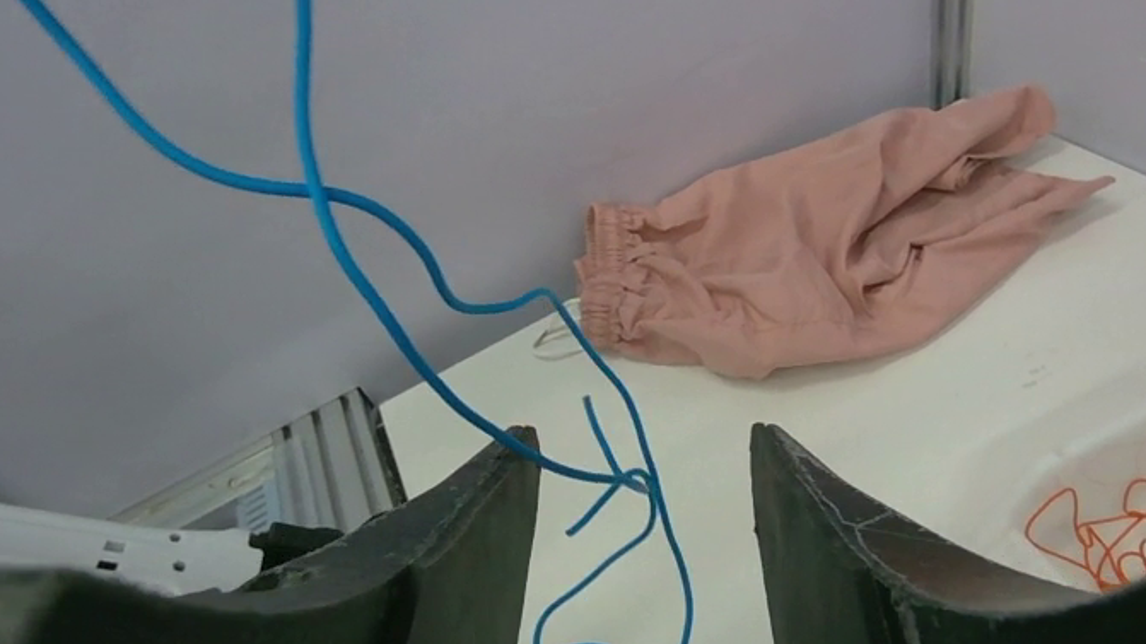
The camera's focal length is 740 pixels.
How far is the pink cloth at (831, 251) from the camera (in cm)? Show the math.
True size ≈ 44.8 cm
Edge pixels: (584, 330), (1066, 178)
Size in pixels = √((1066 − 584)² + (330 − 178)²) = 505 px
Depth = focal length × true size / size in pixels = 740 × 44.8 / 505 = 65.6 cm
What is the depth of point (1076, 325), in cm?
56.2
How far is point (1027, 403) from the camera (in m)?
0.524
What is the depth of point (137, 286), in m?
0.578
